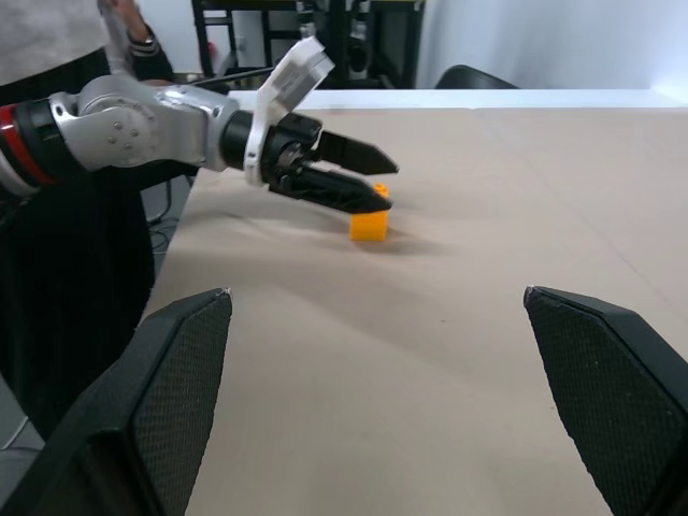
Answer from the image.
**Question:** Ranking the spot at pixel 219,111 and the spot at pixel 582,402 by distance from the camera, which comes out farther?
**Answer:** spot at pixel 219,111

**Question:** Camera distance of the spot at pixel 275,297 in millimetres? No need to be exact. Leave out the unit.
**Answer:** 308

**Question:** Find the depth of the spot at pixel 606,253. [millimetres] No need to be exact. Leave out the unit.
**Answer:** 358

